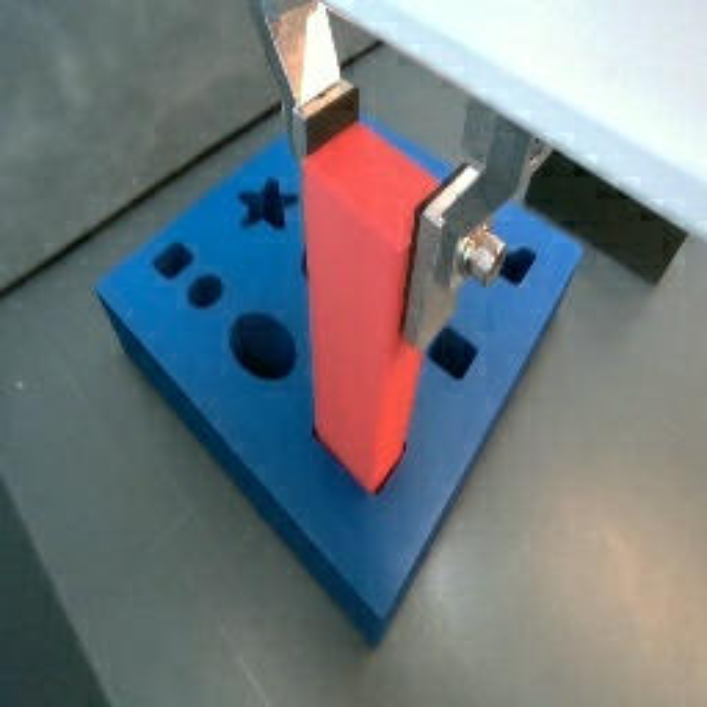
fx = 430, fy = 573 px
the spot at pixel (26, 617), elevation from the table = 1.0 inches.
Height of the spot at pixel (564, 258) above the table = 1.8 inches.
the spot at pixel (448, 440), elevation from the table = 1.9 inches.
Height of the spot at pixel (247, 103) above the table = 0.6 inches.
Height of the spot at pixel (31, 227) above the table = 0.8 inches.
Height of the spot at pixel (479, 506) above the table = 0.0 inches.
